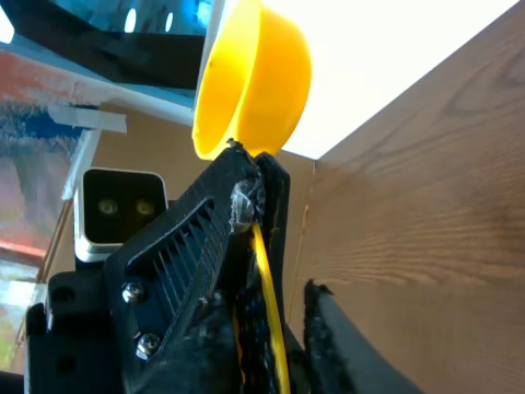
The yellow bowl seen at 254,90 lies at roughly 0.116 m from the camera.
